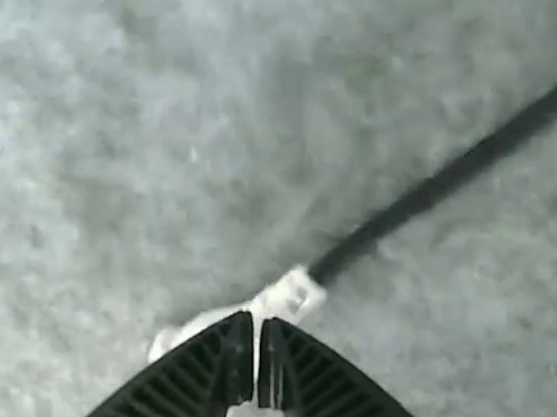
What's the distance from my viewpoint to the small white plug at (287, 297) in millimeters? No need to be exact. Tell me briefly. 133 mm or so.
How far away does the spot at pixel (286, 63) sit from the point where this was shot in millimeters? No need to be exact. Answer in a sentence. It's 118 mm away.
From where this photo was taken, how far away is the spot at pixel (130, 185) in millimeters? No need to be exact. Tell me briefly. Close to 129 mm.
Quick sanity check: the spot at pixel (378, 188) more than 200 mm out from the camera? No.
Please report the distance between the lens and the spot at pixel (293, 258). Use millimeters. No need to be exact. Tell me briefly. Estimated at 131 mm.
